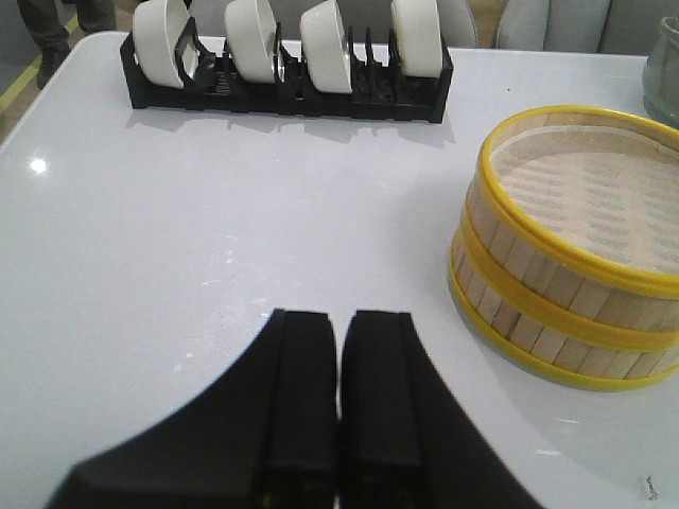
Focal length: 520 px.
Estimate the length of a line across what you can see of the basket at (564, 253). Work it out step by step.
Real size ~ 23.0 cm
Opposite edges: (564, 106), (564, 382)
Size in pixels = 382 - 106 = 276 px
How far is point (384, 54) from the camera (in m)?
0.819
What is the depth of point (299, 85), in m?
0.690
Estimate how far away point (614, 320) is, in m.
0.361
